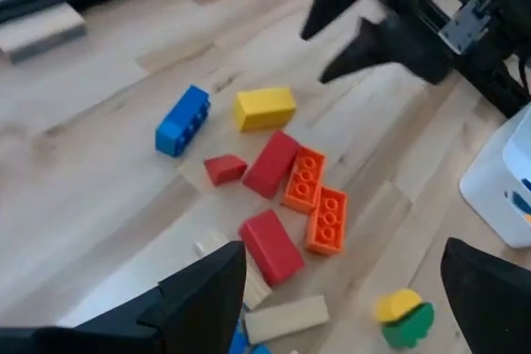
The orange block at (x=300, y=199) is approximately 31 millimeters in width.
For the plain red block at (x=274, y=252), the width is 35 millimeters.
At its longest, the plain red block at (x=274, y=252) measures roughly 63 millimeters.
